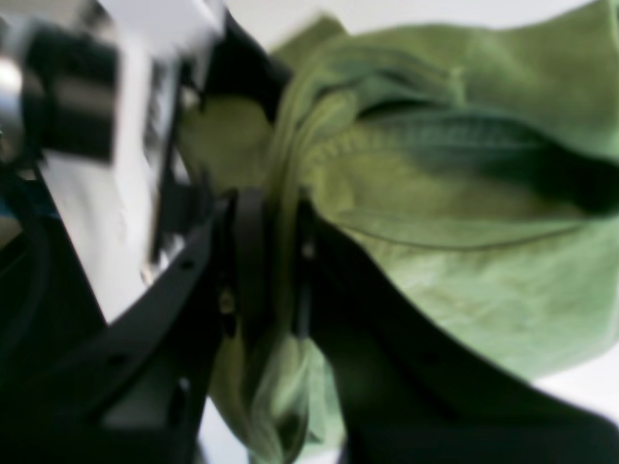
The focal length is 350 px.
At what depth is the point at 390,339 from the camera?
6.3cm

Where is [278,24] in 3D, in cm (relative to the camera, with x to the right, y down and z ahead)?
(-2.6, -17.3, 29.4)

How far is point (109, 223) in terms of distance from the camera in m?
0.288

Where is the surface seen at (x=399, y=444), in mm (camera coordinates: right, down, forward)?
(10, 23, 39)

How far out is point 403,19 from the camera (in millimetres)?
269

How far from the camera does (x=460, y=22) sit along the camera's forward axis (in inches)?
10.14

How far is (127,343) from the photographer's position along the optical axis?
5.8 centimetres

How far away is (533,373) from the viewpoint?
0.601 feet

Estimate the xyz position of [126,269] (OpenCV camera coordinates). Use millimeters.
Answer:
(-150, 31, 274)

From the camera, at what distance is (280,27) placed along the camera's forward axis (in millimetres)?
293

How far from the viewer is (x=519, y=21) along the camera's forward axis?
248mm

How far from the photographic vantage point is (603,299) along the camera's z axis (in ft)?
0.601
